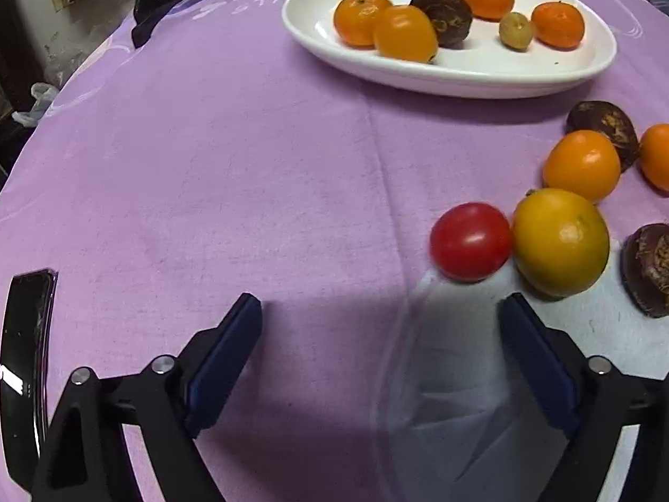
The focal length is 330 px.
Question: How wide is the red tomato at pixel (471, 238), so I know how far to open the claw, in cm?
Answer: 2.9 cm

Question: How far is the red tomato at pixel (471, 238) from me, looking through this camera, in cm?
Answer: 10.7 cm

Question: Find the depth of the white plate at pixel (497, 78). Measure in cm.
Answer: 13.2 cm

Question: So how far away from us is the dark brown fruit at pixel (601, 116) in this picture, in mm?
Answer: 138 mm

